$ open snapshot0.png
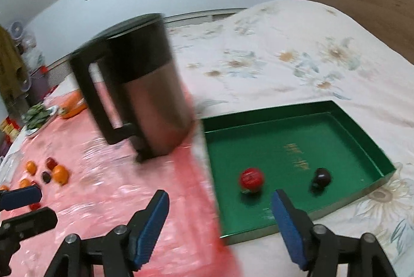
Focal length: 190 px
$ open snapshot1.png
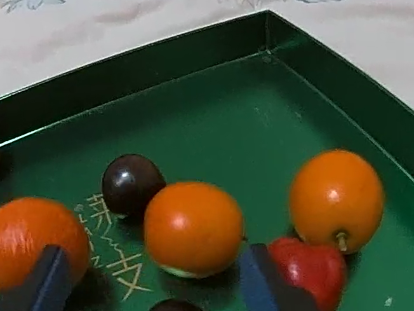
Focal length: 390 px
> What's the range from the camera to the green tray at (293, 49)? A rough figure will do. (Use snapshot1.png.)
9 inches
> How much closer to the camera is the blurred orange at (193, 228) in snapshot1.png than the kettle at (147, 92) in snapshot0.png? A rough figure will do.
5 inches
